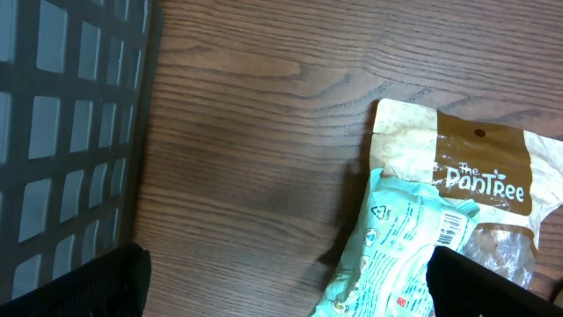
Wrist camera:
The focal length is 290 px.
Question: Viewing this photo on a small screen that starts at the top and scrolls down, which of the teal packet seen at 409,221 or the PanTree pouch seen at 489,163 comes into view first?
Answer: the PanTree pouch

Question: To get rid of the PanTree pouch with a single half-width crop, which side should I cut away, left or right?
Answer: right

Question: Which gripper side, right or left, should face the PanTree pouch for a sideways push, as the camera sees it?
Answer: right

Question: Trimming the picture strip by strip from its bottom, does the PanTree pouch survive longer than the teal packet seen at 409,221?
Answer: yes

